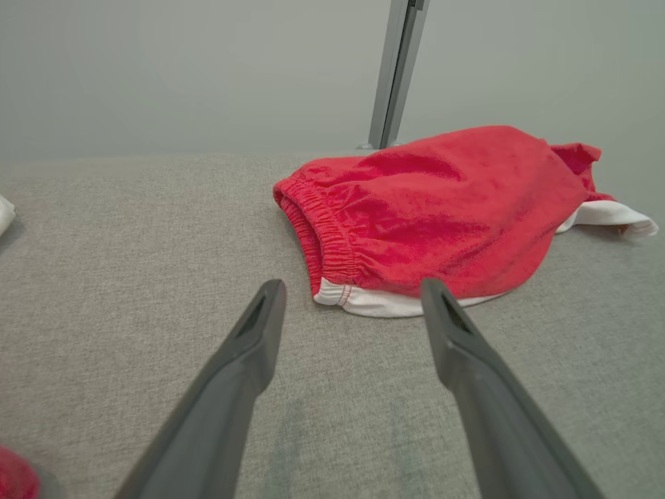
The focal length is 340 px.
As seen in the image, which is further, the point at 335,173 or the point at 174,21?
the point at 174,21

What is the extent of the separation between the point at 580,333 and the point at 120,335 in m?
0.264

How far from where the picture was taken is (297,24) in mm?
504

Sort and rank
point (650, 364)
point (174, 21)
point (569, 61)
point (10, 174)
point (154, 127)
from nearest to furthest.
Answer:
point (650, 364) → point (10, 174) → point (174, 21) → point (154, 127) → point (569, 61)

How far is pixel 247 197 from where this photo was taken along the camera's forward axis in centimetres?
28.6

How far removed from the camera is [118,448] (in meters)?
0.144

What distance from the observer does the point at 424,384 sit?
17.3cm

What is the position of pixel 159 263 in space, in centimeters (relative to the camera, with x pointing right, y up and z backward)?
(-10.6, -0.9, -22.0)

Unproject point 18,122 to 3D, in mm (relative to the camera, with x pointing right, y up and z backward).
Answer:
(-451, 183, -501)

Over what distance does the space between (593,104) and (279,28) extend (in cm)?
74.1

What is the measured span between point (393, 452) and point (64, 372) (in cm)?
15.5

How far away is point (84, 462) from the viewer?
0.140 metres

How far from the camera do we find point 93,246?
22.8 centimetres

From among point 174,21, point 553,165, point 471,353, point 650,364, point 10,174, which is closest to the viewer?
point 471,353

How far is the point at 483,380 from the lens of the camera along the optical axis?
6.5 centimetres

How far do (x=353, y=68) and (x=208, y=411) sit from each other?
0.608 metres

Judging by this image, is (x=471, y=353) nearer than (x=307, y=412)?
Yes

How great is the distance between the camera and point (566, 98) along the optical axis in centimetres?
71.3

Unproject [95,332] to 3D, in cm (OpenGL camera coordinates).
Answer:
(-12.0, -4.2, -18.2)

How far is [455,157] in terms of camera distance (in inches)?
8.55

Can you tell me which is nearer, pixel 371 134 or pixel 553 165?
pixel 553 165

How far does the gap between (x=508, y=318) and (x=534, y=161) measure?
0.354ft

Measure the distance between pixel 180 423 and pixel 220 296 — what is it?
0.145m
